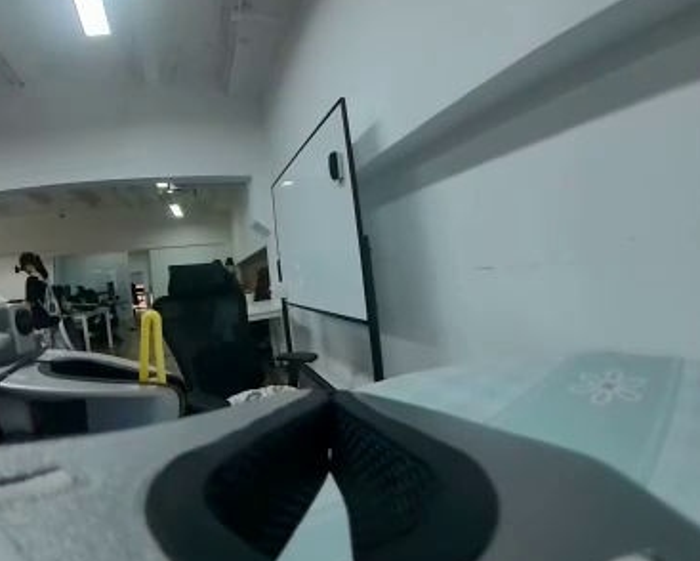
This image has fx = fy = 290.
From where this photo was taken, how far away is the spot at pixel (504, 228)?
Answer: 33.6 in
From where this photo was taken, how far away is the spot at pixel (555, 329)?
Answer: 29.3 in
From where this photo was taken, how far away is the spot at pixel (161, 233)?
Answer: 167.3 in
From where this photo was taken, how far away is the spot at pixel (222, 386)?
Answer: 52.9 in
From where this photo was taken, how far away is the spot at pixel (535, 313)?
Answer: 31.6 in
